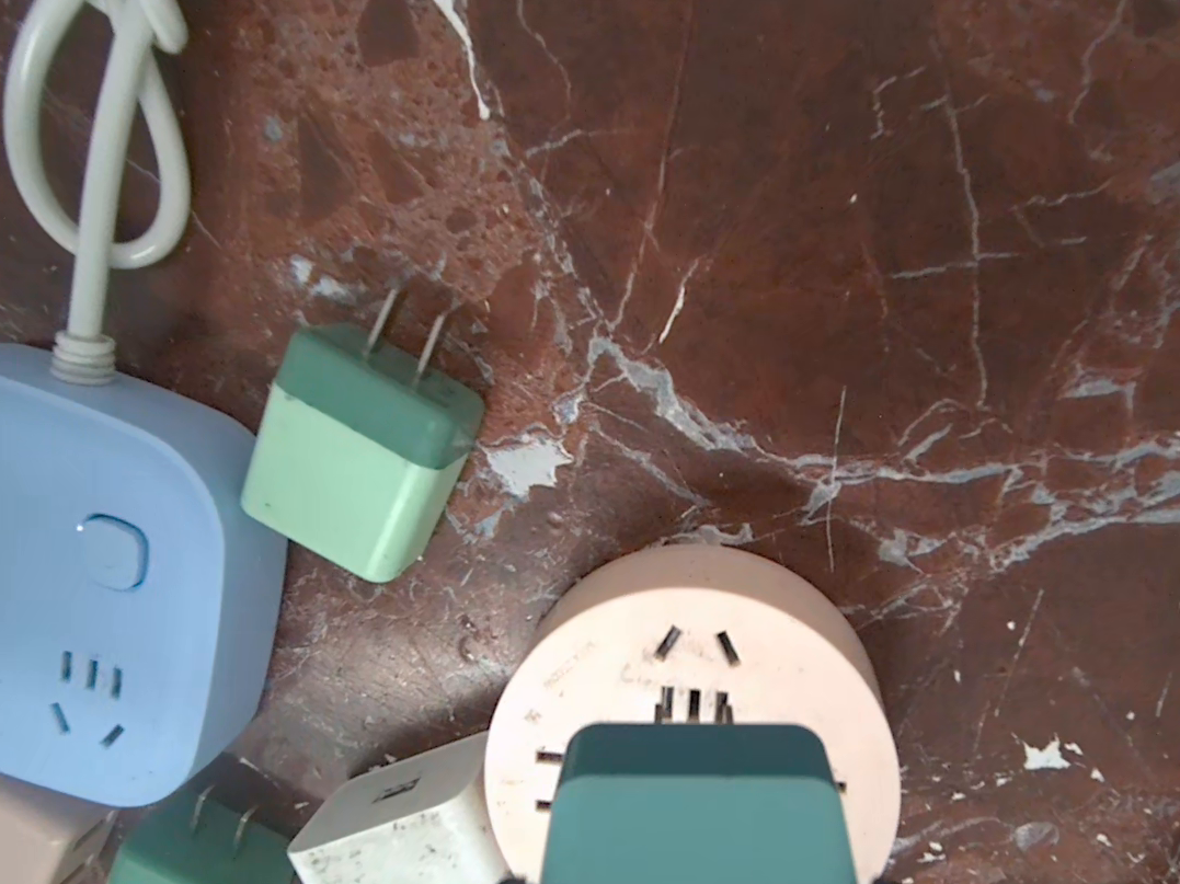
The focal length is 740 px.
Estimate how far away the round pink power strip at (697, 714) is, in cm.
17.3
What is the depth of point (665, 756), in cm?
10.9
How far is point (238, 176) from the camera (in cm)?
18.0
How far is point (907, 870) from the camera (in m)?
0.212
